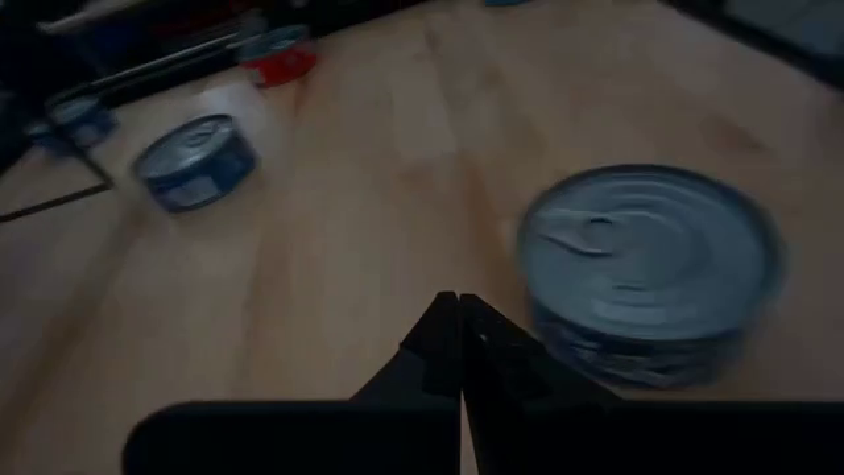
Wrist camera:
### Is the red-labelled tin at pixel column 280, row 54 wider than a width of 13 centimetres? Write 1 for yes and 0 for no.
0

### Toward the blue tin at pixel column 191, row 166 in the image: is the red-labelled tin at pixel column 280, row 54 moved up or down?
down

### Would a robot that picked up the blue tin at pixel column 191, row 166 and carried it to the red-labelled tin at pixel column 280, row 54 need to move it farther from the camera or closer to the camera?
farther

